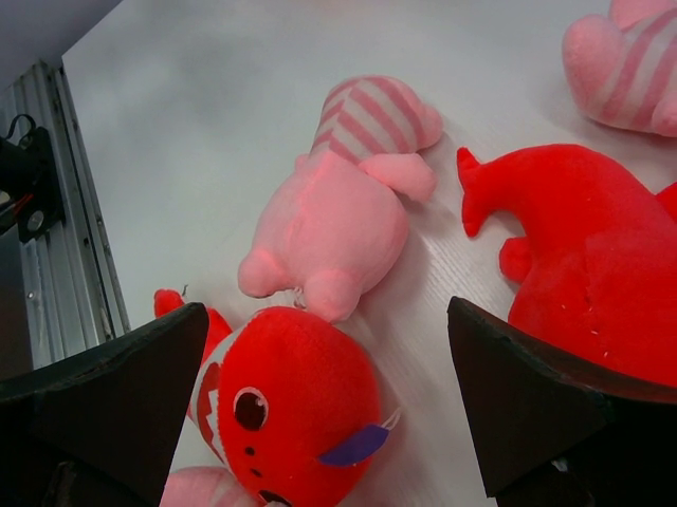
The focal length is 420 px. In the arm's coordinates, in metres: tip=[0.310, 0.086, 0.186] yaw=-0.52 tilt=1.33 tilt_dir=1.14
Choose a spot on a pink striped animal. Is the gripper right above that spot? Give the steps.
Pink striped animal: at (619, 55)
Going straight down, the gripper lands at: (418, 378)
Error right in the picture ~ 0.151 m
Error up in the picture ~ 0.166 m
Picture right, in the arm's axes = (cos(yaw), sin(yaw)) = (cos(-0.52), sin(-0.52)) = (0.868, -0.497)
Picture up, in the arm's axes = (-sin(yaw), cos(yaw)) = (0.497, 0.868)
Move = error right * picture right + error up * picture up = 0.151 * (0.868, -0.497) + 0.166 * (0.497, 0.868) = (0.214, 0.069) m
New position = tip + move = (0.310, 0.086) + (0.214, 0.069) = (0.524, 0.155) m
Length of the move = sqrt(0.214**2 + 0.069**2) = 0.225 m
Lined up (within 0.02 m)? 0.225 >= 0.02, so no
